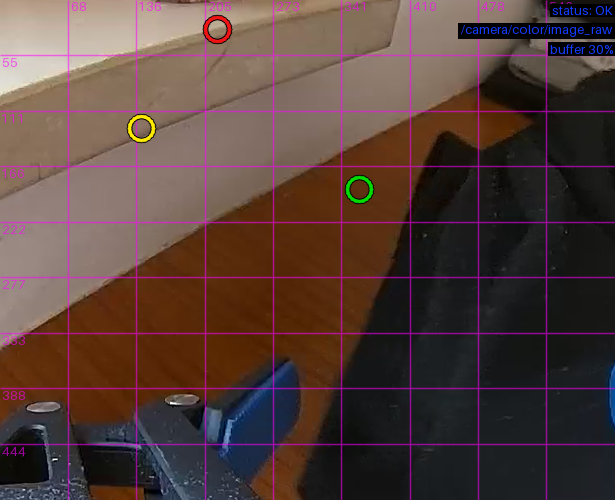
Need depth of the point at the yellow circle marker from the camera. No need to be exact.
19 cm.
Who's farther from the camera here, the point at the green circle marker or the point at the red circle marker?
The point at the green circle marker.
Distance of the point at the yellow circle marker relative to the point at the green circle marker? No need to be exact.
18 cm.
